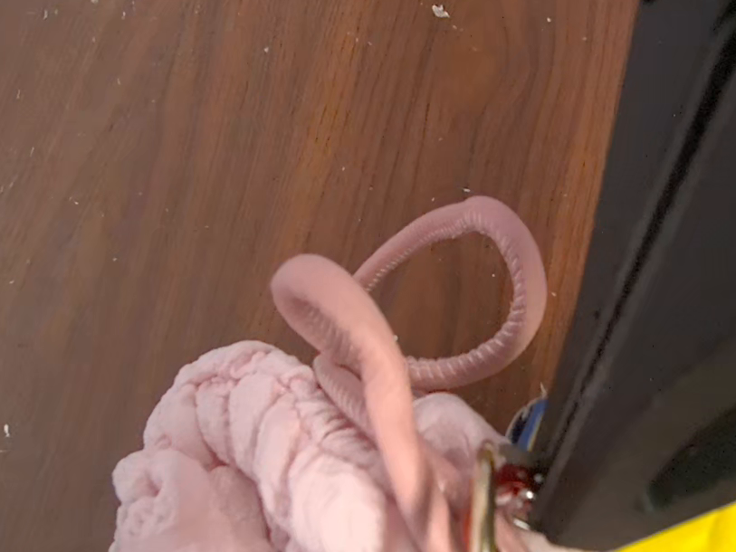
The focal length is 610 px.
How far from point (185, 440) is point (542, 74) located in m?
0.214

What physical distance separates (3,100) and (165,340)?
190mm

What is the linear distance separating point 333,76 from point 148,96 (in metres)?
0.105

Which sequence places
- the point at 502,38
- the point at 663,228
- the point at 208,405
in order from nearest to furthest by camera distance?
the point at 663,228 < the point at 208,405 < the point at 502,38

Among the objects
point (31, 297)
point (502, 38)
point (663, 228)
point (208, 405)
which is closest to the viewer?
point (663, 228)

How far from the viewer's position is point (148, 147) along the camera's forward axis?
1.101 ft

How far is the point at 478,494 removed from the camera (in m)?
0.089

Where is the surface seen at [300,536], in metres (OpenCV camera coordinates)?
(-0.010, 0.039, 0.100)

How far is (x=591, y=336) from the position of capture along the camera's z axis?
0.076 metres

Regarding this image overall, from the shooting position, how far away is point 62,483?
286 mm

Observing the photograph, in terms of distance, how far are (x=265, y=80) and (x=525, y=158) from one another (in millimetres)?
142

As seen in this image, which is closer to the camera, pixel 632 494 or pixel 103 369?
pixel 632 494

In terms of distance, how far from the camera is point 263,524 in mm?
118

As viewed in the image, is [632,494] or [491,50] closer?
[632,494]

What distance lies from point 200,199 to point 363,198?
3.32 inches

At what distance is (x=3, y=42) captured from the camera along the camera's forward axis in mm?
403

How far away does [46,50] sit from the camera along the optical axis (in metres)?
0.387

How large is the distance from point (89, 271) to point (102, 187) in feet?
0.139

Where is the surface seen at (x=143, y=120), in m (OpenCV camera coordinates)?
(-0.113, -0.075, 0.343)

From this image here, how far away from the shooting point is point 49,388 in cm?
30.6

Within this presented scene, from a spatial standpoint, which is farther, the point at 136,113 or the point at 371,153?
the point at 136,113

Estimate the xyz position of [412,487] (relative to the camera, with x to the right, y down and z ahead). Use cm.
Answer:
(0.8, 3.1, 9.4)

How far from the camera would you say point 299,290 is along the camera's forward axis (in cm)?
11.8
